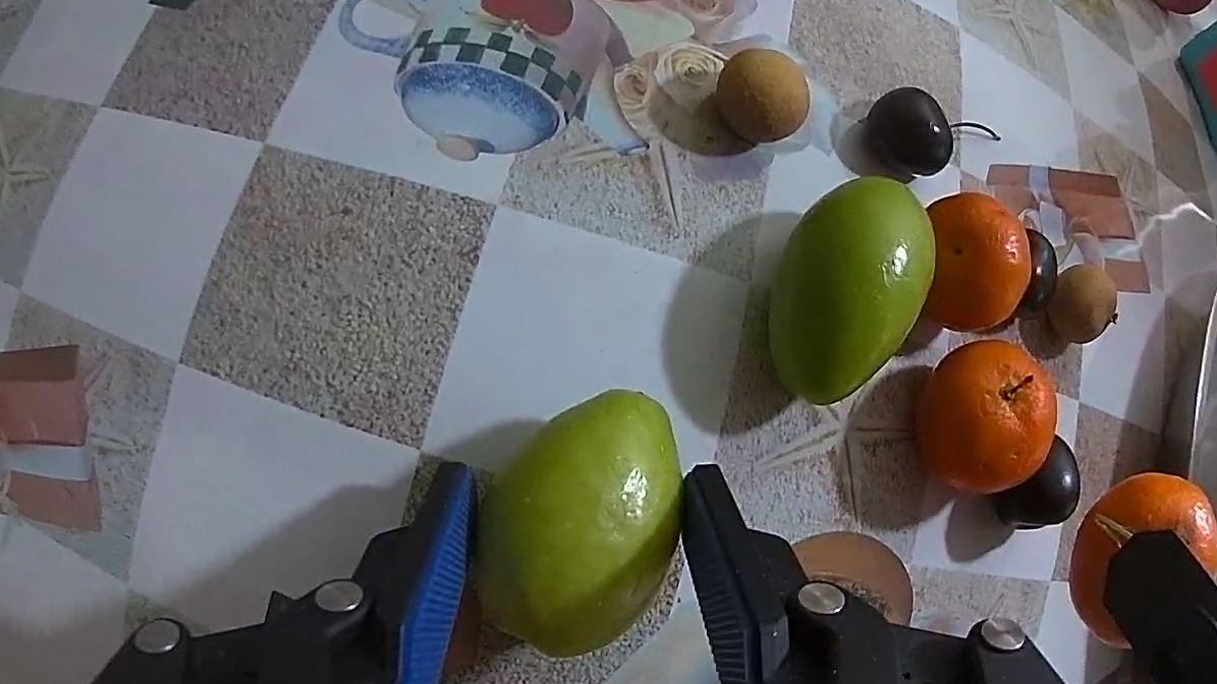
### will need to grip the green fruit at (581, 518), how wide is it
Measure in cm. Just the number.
3.7

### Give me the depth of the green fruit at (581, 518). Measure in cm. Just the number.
10.4

